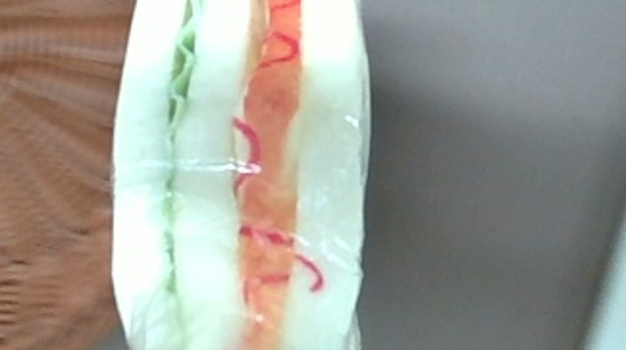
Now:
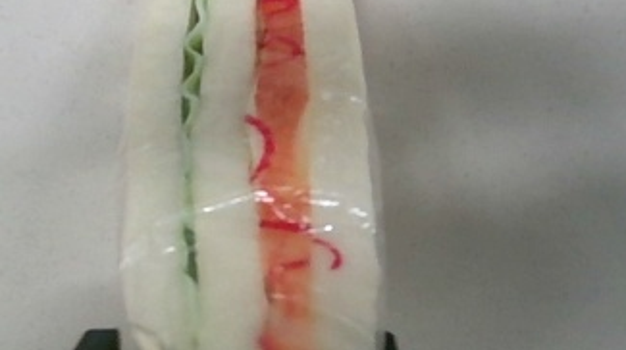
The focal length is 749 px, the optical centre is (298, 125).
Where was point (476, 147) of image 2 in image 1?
out of view
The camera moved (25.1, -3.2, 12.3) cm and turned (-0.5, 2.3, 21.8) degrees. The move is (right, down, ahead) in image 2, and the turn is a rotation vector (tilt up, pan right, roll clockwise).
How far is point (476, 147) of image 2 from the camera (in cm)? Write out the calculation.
Match in image 1: out of view, so can't triangulate
Depth by eye ≈ 20.1 cm
